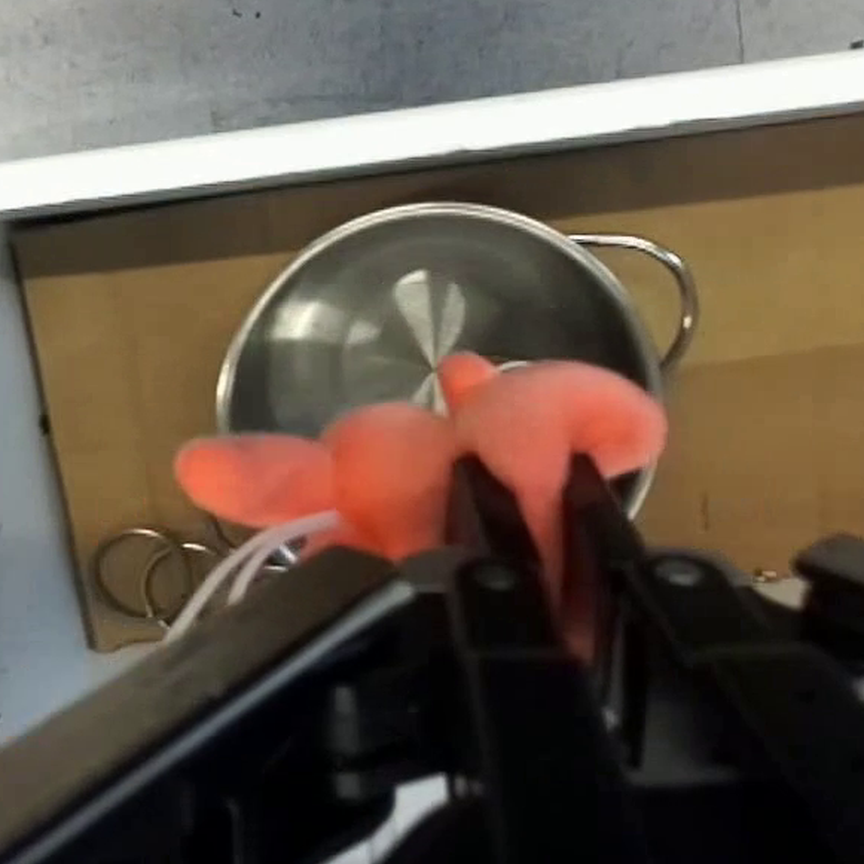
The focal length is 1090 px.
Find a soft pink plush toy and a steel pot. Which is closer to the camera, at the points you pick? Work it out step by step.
Soft pink plush toy: pixel (390, 476), depth: about 17.3 cm
Steel pot: pixel (362, 310), depth: about 30.9 cm
Depths: 17.3 < 30.9
Answer: soft pink plush toy
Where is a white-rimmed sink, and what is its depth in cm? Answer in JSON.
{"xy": [449, 139], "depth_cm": 25.7}
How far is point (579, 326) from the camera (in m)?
0.301
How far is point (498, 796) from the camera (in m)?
0.082
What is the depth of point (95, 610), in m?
0.365
